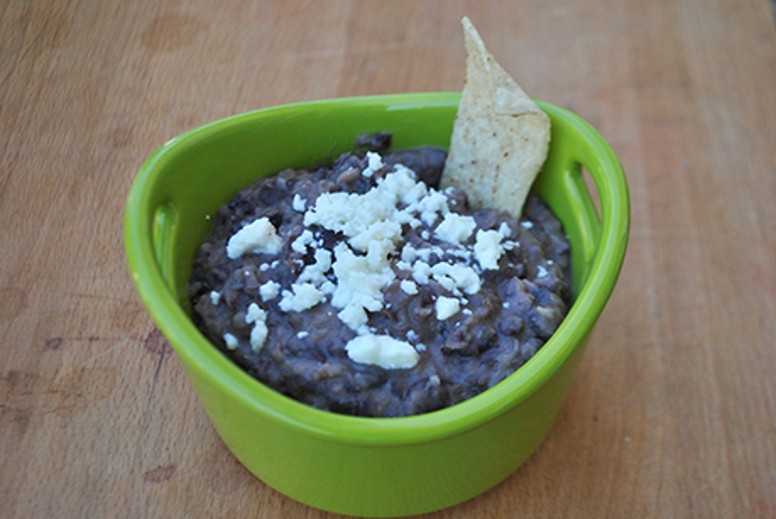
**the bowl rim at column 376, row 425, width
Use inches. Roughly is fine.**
around 4in

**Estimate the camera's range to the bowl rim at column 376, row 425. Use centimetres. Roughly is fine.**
around 26cm

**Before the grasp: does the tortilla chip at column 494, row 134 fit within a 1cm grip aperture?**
no

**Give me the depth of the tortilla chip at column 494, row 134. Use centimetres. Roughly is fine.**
around 32cm

